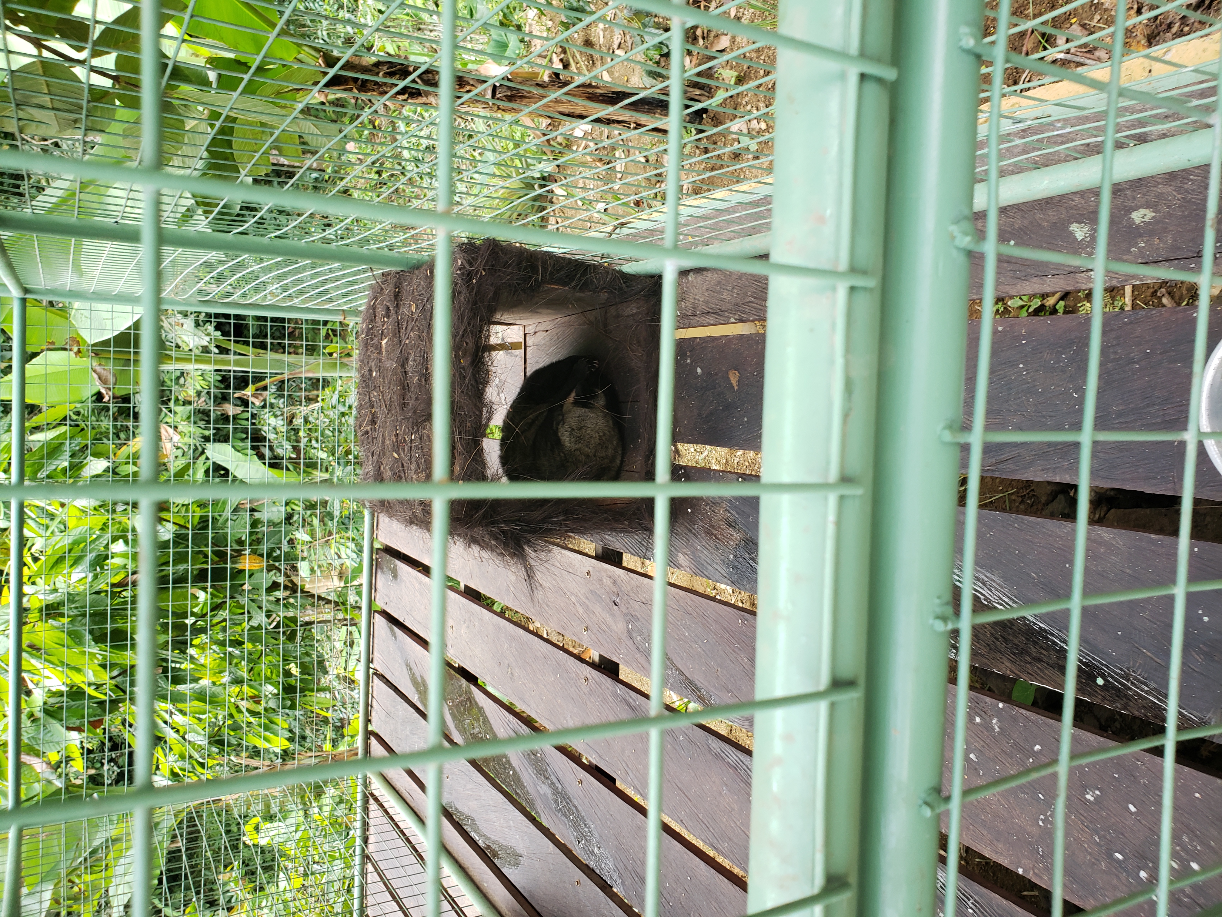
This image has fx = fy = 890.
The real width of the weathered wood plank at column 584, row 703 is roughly 11.1 cm.
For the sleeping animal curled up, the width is 16.0 cm.
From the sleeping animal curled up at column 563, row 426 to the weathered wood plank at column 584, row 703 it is 43.3 cm.
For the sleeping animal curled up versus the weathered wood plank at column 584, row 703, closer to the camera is the sleeping animal curled up.
